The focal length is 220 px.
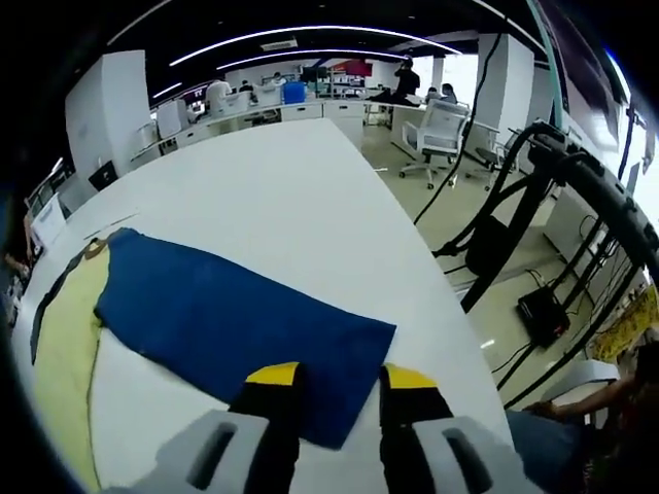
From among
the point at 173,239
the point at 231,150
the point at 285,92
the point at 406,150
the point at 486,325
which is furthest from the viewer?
the point at 406,150

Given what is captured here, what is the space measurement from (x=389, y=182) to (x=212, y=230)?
1.93 metres

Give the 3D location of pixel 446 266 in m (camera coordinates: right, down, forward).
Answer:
(0.663, 0.009, 1.211)

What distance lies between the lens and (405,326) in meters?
0.15

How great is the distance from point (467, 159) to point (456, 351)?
3.60m

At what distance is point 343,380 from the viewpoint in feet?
0.40

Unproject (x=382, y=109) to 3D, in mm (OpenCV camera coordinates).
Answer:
(984, -3436, 3832)

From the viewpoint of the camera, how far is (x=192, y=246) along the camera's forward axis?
221mm

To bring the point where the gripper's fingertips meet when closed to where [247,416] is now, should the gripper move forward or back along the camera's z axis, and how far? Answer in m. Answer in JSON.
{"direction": "back", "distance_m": 0.071}

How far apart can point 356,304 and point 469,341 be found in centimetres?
9.7

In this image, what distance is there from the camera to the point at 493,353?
0.81 meters

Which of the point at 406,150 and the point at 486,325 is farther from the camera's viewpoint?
the point at 406,150

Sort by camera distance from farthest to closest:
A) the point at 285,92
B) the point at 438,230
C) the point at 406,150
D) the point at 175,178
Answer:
the point at 406,150 > the point at 285,92 > the point at 438,230 > the point at 175,178

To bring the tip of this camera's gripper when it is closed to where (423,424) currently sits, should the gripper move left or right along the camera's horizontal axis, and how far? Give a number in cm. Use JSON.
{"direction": "right", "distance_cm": 1.7}

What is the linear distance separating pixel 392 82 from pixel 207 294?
18.817 feet

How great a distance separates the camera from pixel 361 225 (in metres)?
0.24

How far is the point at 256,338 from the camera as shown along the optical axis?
0.14 meters

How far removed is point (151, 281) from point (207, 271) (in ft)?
0.27

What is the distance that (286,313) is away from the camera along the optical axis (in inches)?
6.16

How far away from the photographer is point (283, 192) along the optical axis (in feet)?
0.97

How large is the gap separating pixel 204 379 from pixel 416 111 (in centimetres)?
282.8

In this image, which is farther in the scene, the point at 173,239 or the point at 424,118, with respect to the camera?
the point at 424,118

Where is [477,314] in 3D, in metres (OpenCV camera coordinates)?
(0.750, 0.269, 0.974)

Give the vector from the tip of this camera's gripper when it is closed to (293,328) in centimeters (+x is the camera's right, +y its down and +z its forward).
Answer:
(-4.3, -0.9, 2.0)

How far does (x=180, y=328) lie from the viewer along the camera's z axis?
141mm

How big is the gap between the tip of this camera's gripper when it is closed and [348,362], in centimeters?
1.0

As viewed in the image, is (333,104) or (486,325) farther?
(333,104)
